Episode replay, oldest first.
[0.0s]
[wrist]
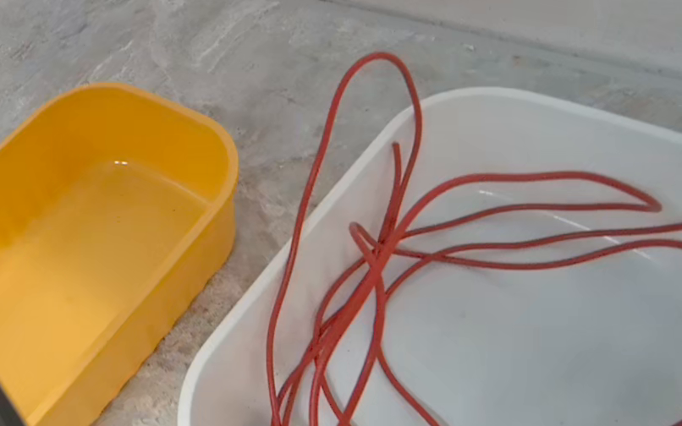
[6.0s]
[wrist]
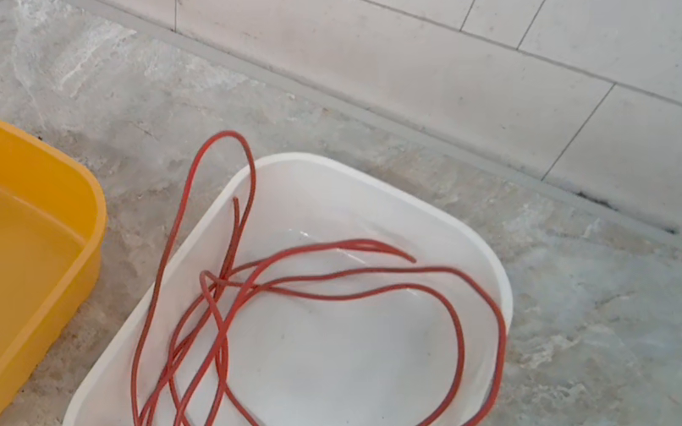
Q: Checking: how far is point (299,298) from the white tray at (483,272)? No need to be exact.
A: Around 11 centimetres, point to point.
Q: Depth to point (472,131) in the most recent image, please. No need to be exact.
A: That's 51 centimetres.
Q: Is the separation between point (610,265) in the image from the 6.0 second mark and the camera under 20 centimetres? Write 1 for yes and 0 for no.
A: 0
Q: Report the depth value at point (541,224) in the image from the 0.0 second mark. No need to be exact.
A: Looks like 36 centimetres.
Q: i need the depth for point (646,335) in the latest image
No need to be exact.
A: About 44 centimetres.
